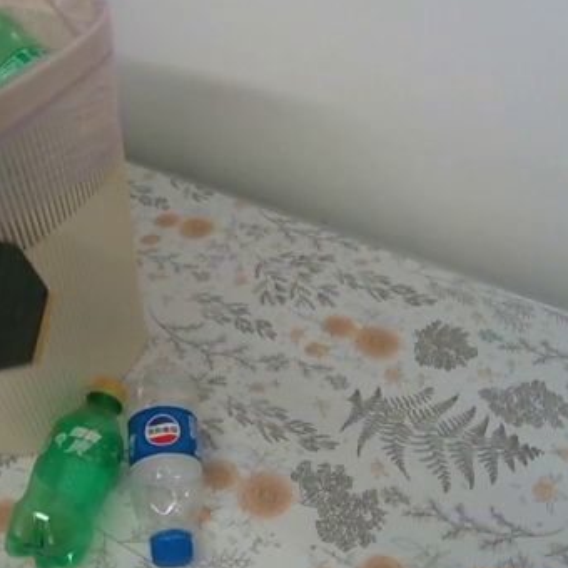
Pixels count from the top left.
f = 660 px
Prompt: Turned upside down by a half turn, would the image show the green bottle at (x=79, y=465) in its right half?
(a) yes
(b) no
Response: (a)

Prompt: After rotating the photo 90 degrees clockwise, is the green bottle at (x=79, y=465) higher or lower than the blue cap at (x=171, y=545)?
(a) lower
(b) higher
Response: (b)

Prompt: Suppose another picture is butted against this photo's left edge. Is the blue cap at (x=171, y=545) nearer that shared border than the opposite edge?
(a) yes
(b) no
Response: (a)

